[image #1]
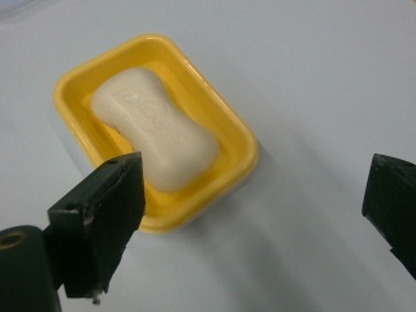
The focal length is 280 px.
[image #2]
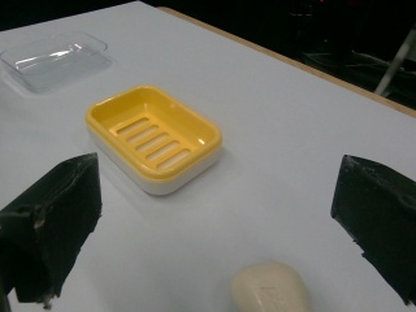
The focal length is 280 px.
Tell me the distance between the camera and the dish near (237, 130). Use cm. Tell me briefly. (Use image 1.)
Approximately 18.5 cm.

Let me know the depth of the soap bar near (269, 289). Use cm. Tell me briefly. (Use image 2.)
It's about 18.2 cm away.

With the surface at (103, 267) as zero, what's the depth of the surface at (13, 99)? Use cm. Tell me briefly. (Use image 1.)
Around 16.4 cm deeper.

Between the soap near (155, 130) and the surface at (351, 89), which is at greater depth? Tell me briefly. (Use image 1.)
The surface at (351, 89) is farther.

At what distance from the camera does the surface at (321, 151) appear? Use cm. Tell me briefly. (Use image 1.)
The depth is 21.7 cm.

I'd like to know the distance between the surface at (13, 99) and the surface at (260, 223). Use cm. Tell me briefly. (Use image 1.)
My estimate is 21.6 cm.

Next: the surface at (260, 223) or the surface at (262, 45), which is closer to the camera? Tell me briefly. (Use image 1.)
the surface at (260, 223)

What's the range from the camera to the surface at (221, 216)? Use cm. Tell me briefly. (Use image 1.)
Its depth is about 19.9 cm.

